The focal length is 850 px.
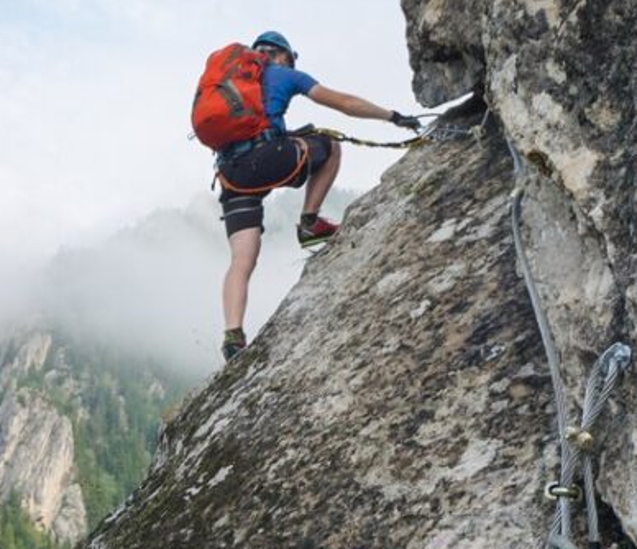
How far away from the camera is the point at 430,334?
18.8 ft

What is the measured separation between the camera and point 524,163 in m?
5.43

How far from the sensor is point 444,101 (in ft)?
33.8

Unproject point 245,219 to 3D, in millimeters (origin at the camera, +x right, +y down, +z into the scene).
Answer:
(-831, -622, 9642)

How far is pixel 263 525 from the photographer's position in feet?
16.5

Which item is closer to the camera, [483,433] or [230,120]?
[483,433]

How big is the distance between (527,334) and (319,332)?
209cm

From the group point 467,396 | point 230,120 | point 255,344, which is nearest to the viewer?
point 467,396

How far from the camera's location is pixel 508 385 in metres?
4.93

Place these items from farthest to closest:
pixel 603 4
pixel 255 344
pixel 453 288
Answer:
pixel 255 344
pixel 453 288
pixel 603 4

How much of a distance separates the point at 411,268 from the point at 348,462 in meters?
2.13

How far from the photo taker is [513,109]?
488 centimetres

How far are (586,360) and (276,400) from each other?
277cm

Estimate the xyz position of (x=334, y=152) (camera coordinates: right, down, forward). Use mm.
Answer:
(191, -1496, 10444)

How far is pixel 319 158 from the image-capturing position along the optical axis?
10.2 meters

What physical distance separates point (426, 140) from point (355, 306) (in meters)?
3.24

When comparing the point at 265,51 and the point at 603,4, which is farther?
the point at 265,51

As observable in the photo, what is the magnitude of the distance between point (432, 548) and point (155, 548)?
2201 mm

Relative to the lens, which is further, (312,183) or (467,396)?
(312,183)

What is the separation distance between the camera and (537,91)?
465 cm

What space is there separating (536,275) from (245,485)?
230 cm

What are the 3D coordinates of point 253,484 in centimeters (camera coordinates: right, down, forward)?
(-42, 137, 549)

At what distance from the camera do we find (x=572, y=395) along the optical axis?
4.31m
